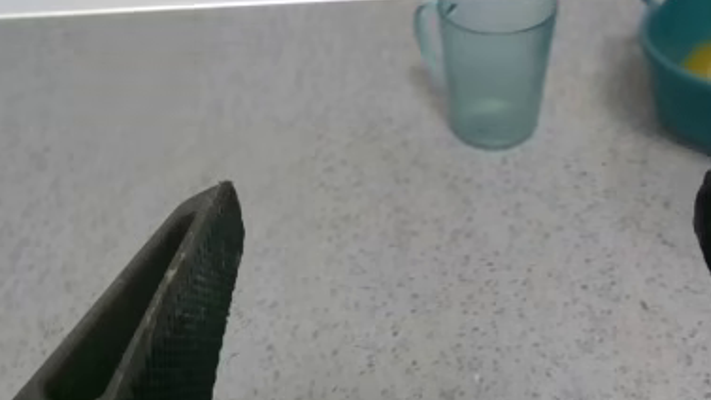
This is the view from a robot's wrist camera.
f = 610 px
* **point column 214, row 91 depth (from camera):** 581 mm
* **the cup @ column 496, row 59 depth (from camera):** 410 mm
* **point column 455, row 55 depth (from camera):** 424 mm
